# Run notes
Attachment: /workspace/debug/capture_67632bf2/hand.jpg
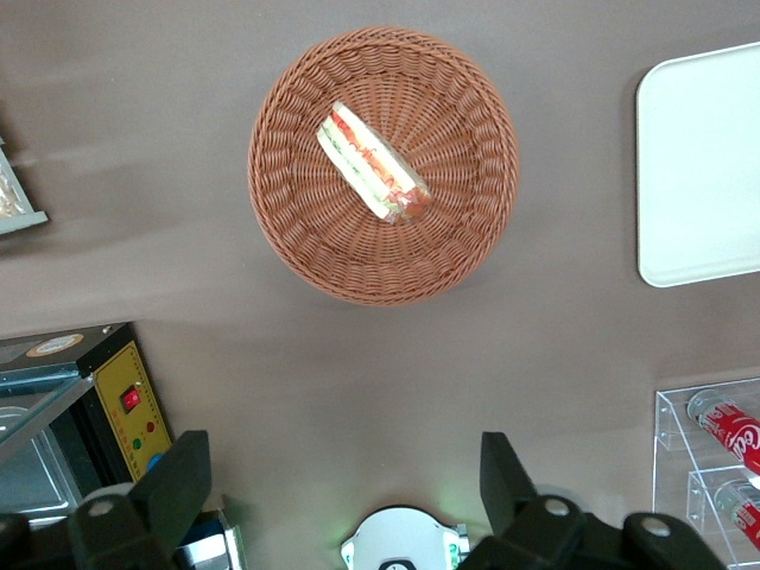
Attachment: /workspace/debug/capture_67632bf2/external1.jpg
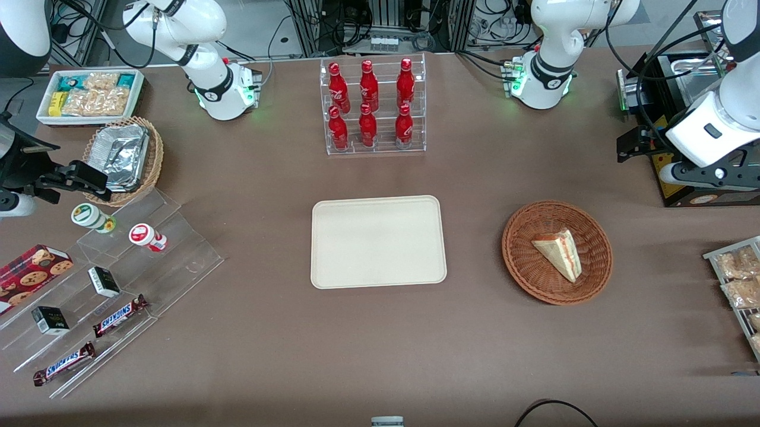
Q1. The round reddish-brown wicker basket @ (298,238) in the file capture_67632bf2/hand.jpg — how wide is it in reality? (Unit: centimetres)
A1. Best guess: 29.0 cm.

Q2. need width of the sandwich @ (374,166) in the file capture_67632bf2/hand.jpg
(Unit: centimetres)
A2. Just about 5.2 cm.

